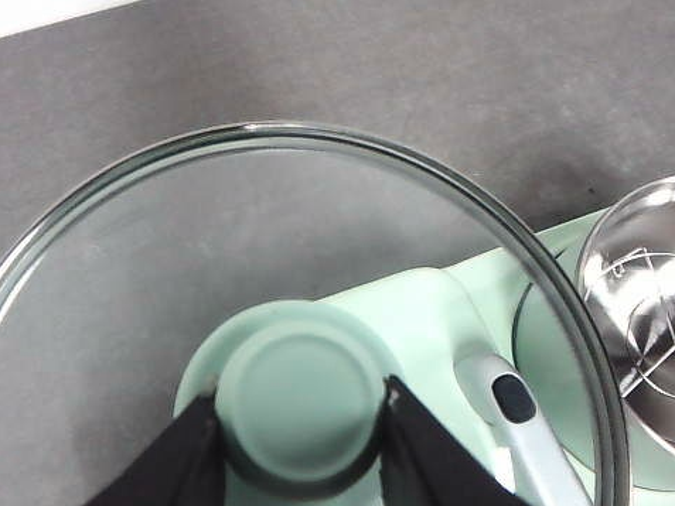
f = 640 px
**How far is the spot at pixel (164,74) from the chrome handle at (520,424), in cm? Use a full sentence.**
distance from the spot at pixel (164,74) to the chrome handle at (520,424) is roughly 37.7 centimeters

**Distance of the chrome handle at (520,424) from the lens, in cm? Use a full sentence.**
The camera sees the chrome handle at (520,424) at a depth of 31.4 centimeters.

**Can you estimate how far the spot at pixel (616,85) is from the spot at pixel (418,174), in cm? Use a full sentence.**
The spot at pixel (616,85) lies at a distance from the spot at pixel (418,174) of about 42.8 centimeters.

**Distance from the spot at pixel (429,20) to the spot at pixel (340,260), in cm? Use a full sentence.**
The Euclidean distance from the spot at pixel (340,260) to the spot at pixel (429,20) measures 23.1 centimeters.

